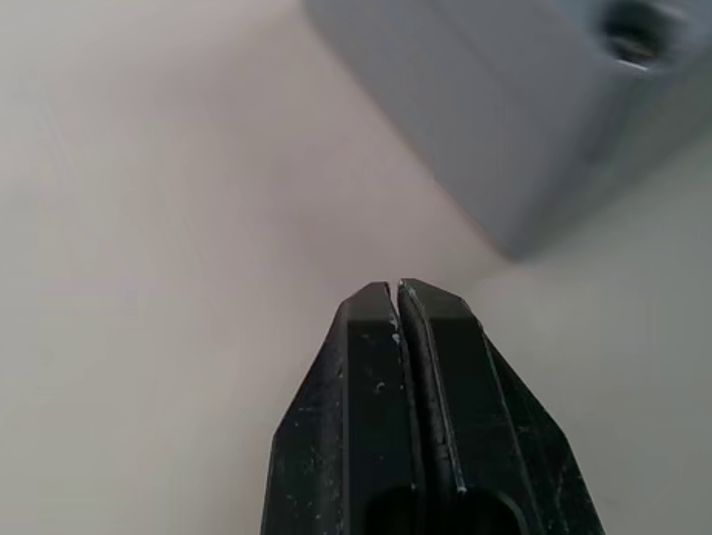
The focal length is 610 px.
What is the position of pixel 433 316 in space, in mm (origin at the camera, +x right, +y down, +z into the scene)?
(9, 6, 75)

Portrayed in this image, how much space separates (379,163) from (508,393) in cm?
6.7

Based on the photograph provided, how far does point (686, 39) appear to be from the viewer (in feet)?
0.222

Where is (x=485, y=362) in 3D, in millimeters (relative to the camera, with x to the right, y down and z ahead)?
(15, 11, 69)

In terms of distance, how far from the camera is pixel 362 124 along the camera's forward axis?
12.6cm

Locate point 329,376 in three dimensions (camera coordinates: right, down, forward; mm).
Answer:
(-3, 13, 71)

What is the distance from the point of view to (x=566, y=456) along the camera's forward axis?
0.062 meters

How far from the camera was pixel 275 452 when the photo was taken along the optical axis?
0.206 feet

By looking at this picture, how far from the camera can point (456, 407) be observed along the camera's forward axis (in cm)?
6.4

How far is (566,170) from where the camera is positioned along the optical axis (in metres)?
0.084

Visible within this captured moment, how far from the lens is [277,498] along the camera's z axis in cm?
5.9

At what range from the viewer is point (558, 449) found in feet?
0.206

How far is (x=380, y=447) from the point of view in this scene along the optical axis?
6.1 centimetres
